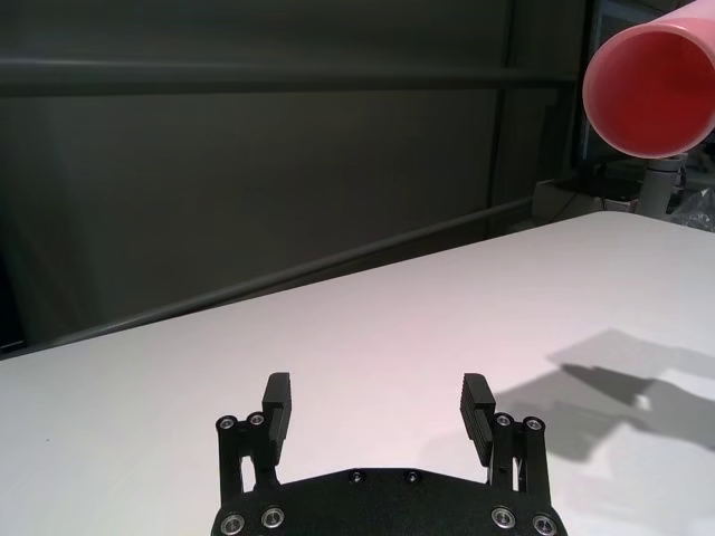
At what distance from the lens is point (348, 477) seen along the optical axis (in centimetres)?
11.0

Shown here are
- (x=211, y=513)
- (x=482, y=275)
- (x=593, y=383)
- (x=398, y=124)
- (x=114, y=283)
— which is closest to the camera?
(x=211, y=513)

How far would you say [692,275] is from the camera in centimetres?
53.7

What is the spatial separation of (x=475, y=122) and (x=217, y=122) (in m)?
0.830

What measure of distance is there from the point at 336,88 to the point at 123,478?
0.673 metres

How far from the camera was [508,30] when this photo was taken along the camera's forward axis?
1.330m

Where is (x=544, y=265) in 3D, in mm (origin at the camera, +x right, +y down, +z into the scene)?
(249, -3, 568)

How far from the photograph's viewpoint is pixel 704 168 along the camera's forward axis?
147.5 cm

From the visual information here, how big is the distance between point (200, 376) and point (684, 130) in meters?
0.359

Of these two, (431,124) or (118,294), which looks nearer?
(118,294)

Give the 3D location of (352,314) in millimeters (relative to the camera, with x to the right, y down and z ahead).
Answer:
(-1, 48, 446)

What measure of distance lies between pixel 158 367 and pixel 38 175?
20.45 inches

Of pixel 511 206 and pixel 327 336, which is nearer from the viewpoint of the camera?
pixel 327 336

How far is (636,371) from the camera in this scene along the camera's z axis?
1.176 feet

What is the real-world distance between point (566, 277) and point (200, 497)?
467 millimetres

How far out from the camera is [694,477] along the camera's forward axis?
0.262 meters

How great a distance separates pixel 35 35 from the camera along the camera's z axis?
63.7 cm

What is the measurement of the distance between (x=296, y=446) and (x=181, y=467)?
71mm

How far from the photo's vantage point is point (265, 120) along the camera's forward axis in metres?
0.901

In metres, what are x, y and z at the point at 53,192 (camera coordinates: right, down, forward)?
(-0.487, -0.121, 0.702)

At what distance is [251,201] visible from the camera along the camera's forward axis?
0.938 m

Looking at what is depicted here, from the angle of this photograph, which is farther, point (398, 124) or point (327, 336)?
point (398, 124)

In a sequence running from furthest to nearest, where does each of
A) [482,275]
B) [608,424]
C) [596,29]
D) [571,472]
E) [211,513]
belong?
1. [596,29]
2. [482,275]
3. [608,424]
4. [571,472]
5. [211,513]
